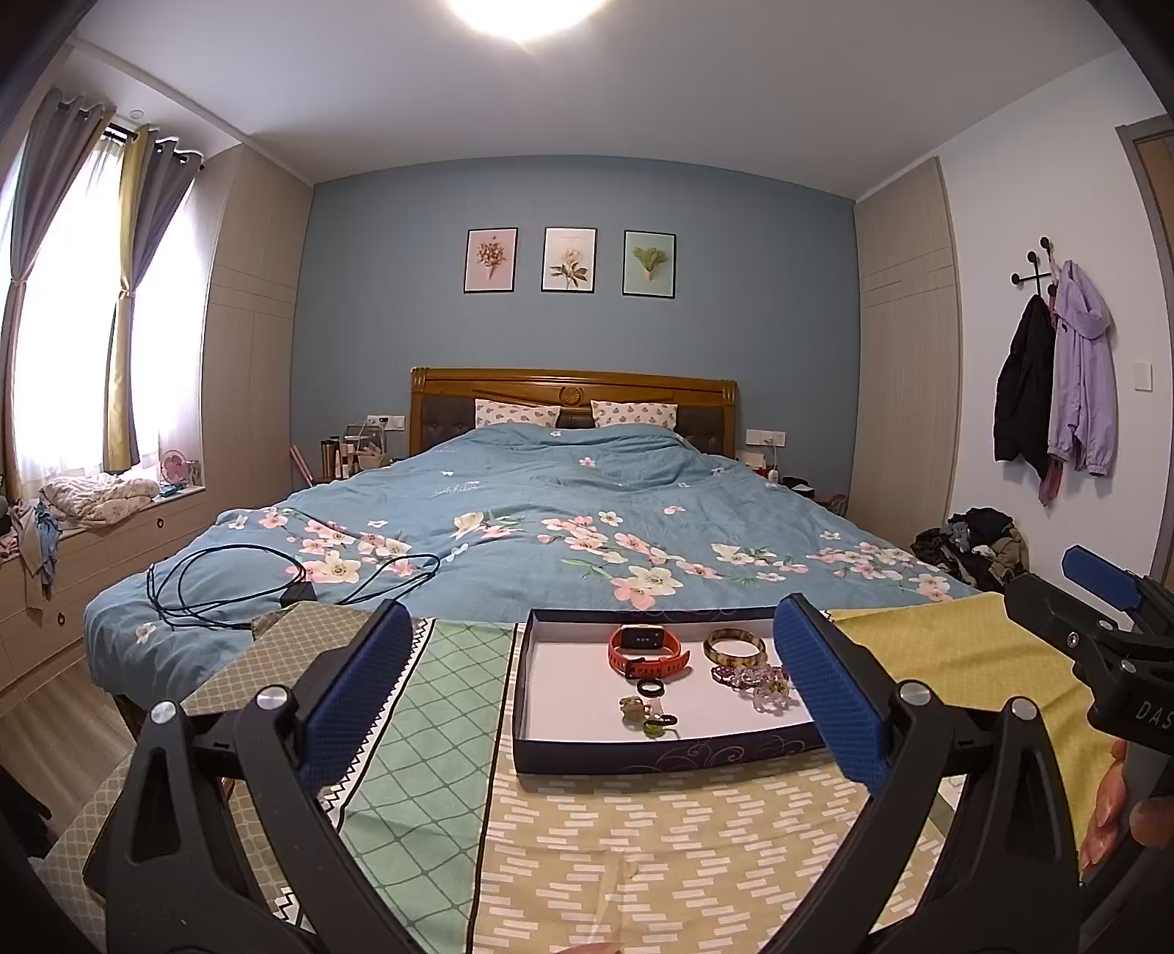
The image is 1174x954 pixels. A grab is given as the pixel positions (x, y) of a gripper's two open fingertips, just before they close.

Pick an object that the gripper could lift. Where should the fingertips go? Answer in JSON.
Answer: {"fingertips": [[640, 746], [679, 709]]}

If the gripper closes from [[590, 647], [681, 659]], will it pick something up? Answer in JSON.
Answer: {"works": false, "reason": "finger_hits_object"}

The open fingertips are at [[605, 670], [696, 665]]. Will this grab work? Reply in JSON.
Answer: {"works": true}

